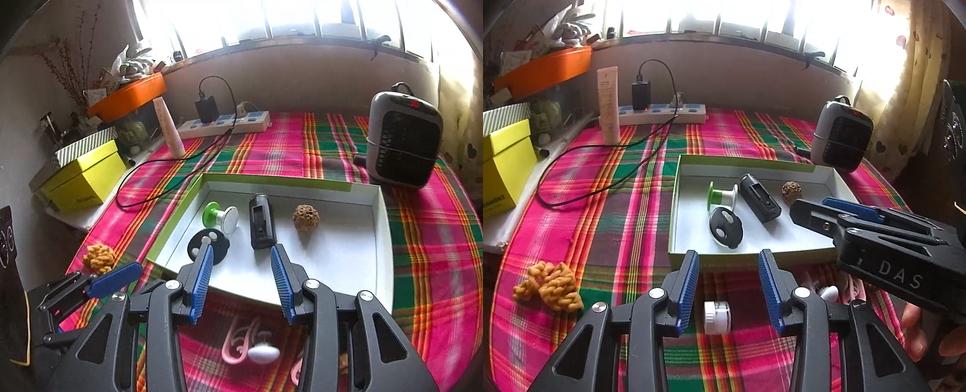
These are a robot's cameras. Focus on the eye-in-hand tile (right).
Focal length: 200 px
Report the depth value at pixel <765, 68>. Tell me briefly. Its depth is about 49.8cm.
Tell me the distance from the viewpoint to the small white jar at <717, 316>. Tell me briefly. Its depth is about 12.3cm.
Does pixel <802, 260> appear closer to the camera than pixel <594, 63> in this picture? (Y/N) Y
